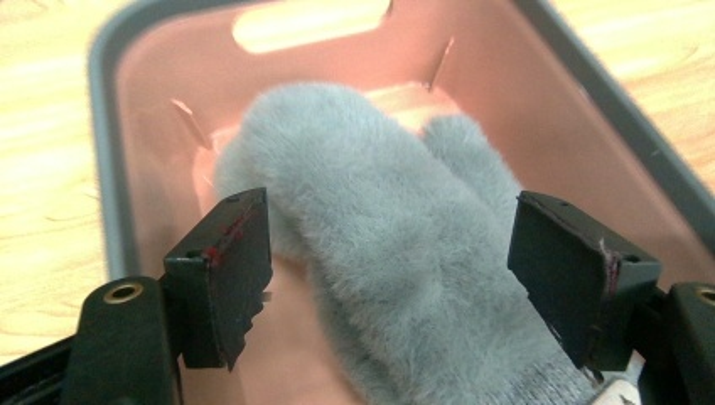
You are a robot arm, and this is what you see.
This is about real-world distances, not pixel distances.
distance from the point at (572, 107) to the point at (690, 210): 6.1 cm
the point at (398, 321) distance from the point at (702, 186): 11.9 cm
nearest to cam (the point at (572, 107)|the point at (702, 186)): the point at (702, 186)
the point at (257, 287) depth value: 8.9 cm
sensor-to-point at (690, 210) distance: 13.3 cm
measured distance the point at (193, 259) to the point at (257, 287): 2.7 cm
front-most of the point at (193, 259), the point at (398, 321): the point at (193, 259)
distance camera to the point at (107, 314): 5.8 cm
